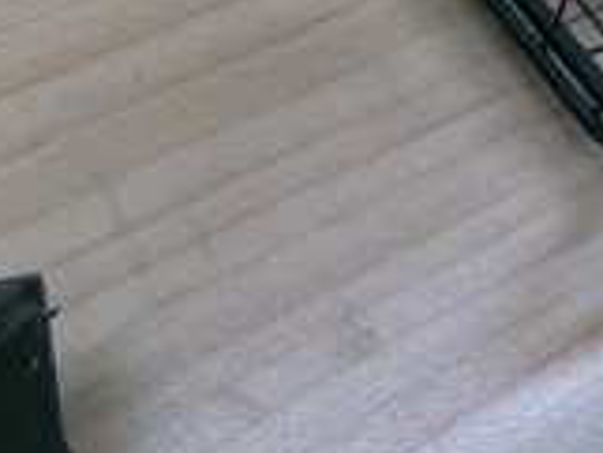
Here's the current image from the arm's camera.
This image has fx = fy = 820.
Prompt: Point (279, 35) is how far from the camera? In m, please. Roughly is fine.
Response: 0.13 m.

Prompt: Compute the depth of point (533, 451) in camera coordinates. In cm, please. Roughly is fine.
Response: 10 cm.

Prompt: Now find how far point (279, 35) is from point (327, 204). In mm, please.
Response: 33 mm.

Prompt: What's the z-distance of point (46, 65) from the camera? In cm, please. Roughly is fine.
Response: 13 cm.

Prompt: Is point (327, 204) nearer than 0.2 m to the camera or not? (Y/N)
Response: Y.

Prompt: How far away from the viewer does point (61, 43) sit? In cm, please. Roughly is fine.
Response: 13 cm.

